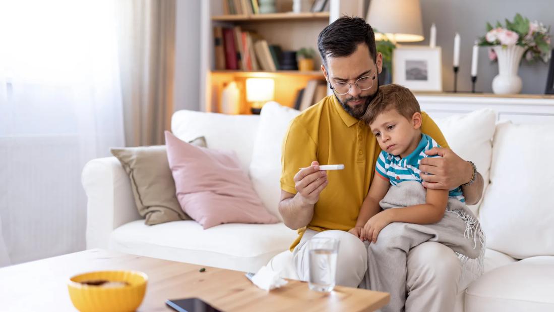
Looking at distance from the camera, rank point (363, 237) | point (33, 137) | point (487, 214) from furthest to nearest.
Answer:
1. point (33, 137)
2. point (487, 214)
3. point (363, 237)

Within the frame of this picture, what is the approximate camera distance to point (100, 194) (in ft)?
7.63

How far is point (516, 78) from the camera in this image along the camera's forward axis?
134 inches

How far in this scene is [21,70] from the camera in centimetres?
271

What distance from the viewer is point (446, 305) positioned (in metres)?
1.44

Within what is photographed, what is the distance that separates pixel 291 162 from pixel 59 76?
1717 mm

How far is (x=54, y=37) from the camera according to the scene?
2867 mm

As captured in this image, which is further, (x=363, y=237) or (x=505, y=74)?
(x=505, y=74)

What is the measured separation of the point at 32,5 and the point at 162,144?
1.14m

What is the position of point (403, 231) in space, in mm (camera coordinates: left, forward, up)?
(-324, 1510, -195)

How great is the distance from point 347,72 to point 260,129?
106cm

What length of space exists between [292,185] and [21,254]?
5.37ft

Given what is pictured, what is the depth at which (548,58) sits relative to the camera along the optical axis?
358cm

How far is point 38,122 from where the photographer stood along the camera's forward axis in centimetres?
281

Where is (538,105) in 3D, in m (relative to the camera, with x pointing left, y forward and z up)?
(-1.41, 3.17, 0.27)

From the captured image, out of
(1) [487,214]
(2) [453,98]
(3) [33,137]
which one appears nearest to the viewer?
(1) [487,214]

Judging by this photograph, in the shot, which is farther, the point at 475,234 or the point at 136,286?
the point at 475,234

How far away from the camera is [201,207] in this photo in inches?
89.7

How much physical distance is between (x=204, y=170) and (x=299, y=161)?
2.60ft

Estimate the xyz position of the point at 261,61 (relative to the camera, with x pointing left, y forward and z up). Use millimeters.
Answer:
(108, 4039, 647)

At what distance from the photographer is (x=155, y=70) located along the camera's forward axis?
3.54 m

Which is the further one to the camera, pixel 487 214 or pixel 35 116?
pixel 35 116

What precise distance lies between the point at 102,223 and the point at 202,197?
415 mm
